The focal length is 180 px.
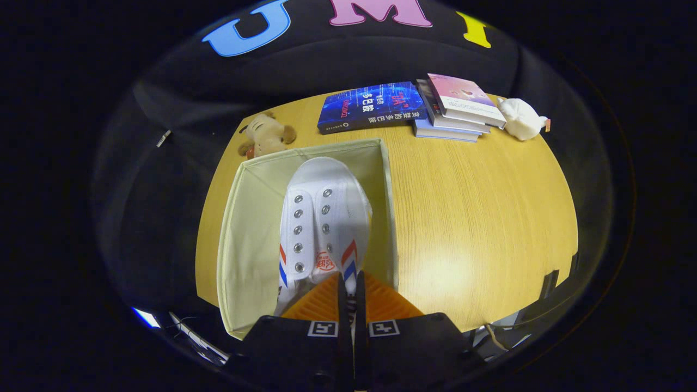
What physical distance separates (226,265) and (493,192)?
0.482 metres

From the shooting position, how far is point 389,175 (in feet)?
0.533

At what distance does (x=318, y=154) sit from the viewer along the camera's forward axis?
0.659 feet

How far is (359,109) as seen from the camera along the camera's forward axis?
1.254 ft

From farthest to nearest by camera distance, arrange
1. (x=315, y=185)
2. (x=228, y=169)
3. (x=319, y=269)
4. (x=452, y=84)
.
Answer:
(x=228, y=169), (x=452, y=84), (x=315, y=185), (x=319, y=269)

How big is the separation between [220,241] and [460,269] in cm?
36.5

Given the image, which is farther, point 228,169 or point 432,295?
point 228,169

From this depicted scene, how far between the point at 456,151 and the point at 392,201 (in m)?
0.322

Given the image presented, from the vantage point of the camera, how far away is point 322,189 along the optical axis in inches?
6.21

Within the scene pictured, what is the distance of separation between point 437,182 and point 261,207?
32.6cm

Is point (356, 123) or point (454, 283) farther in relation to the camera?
point (356, 123)

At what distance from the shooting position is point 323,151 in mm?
195

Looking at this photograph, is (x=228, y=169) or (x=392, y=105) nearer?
(x=392, y=105)

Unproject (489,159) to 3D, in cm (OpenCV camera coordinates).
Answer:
(33.0, -12.2, 32.9)

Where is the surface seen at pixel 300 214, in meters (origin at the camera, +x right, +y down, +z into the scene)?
(-0.046, 0.011, 0.152)

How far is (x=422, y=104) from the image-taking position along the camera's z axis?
32.7cm

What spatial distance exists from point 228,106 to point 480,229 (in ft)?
3.430

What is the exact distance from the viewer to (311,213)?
0.490 feet

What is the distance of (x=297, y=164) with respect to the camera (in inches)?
8.66

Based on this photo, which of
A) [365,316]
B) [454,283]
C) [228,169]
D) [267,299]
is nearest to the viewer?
[365,316]

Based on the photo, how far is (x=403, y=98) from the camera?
13.98 inches

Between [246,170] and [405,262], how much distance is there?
301mm

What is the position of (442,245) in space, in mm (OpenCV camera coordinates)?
(156, 84, 277)
